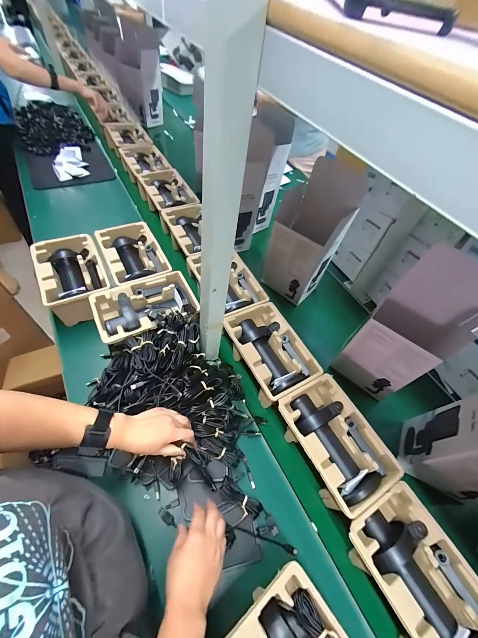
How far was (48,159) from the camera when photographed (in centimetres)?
118.1

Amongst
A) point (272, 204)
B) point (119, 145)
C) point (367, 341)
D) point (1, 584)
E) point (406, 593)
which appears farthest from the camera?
point (119, 145)

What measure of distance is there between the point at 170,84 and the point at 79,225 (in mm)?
1344

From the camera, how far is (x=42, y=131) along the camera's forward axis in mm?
1239

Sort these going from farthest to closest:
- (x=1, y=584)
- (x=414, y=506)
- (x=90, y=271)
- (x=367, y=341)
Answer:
(x=90, y=271), (x=367, y=341), (x=414, y=506), (x=1, y=584)

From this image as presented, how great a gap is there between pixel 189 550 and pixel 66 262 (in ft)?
2.252

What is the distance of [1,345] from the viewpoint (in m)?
1.117

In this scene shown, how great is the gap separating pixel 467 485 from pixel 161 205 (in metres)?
1.067

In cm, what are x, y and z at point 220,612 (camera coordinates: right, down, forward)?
(-3.1, 47.5, 43.5)

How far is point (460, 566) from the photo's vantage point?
0.436m

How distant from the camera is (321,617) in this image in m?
0.378

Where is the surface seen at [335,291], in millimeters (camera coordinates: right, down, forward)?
(338, -95, 938)

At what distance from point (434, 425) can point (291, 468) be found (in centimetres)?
31.3

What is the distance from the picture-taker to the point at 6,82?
1.249 meters

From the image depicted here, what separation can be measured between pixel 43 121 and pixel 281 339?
1602 millimetres

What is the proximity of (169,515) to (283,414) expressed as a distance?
28.1cm

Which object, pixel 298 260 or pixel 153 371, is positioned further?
pixel 298 260

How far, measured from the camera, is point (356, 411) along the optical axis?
56.2 centimetres

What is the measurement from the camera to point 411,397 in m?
0.745

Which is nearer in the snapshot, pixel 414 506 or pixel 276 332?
pixel 414 506

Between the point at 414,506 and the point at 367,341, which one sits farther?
the point at 367,341

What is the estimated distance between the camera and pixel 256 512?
508mm

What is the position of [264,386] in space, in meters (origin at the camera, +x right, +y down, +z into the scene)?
(0.055, 0.143, 0.569)
